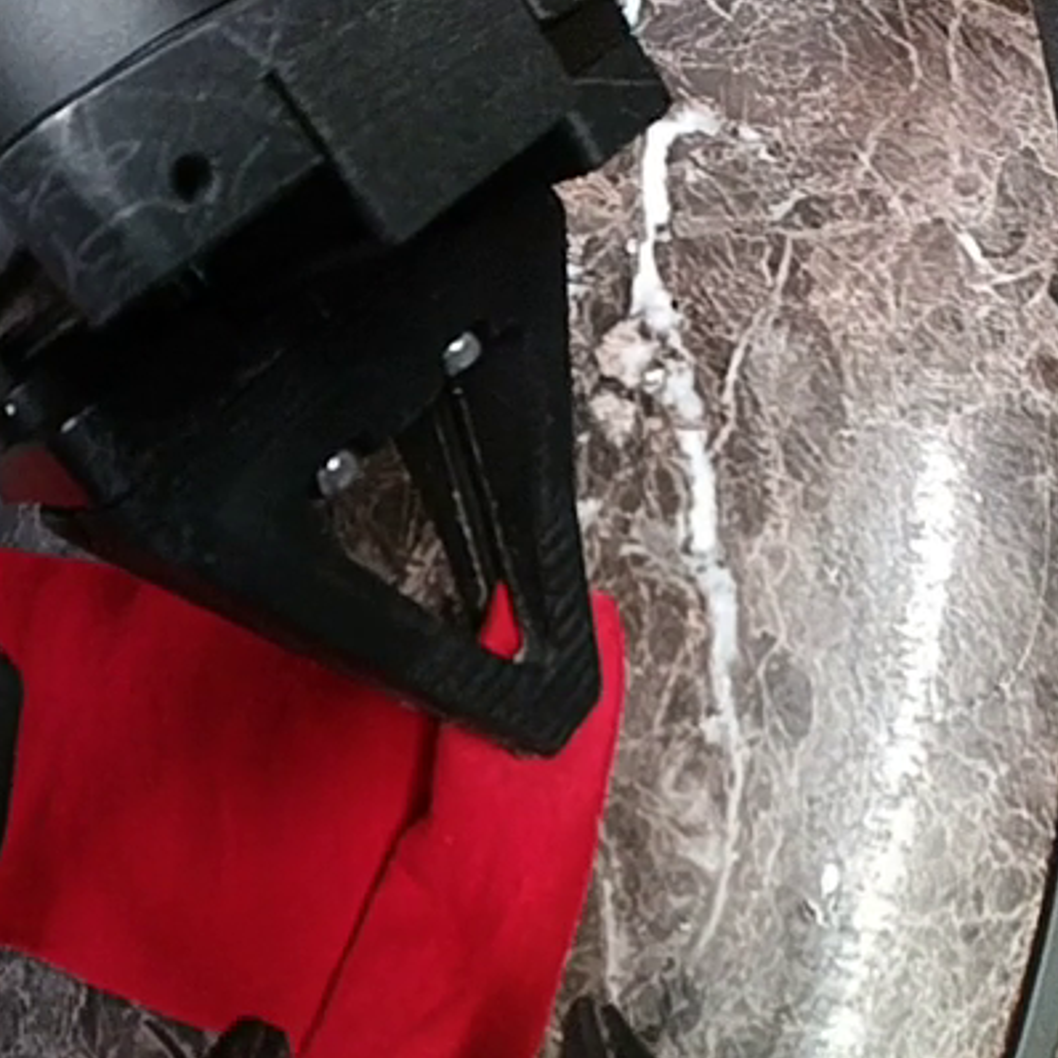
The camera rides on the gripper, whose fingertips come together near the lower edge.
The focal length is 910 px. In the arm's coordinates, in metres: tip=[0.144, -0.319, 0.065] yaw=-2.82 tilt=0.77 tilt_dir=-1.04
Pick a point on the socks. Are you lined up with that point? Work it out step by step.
Socks: pixel (455, 966)
Spot straight below the gripper: (475, 995)
Error right in the image: about -0.003 m
Error up in the image: about 0.005 m
Image right, in the arm's axes = (cos(yaw), sin(yaw)) = (cos(-2.82), sin(-2.82)) = (-0.949, -0.316)
Image up, in the arm's axes = (-sin(yaw), cos(yaw)) = (0.316, -0.949)
Move = error right * image right + error up * image up = -0.003 * (-0.949, -0.316) + 0.005 * (0.316, -0.949) = (0.004, -0.004) m
Target = tip + move = (0.144, -0.319) + (0.004, -0.004) = (0.148, -0.323) m
Distance to move = sqrt(0.004^2 + (-0.004)^2) = 0.006 m
Lined up (within 0.02 m)? 0.006 < 0.02, so yes
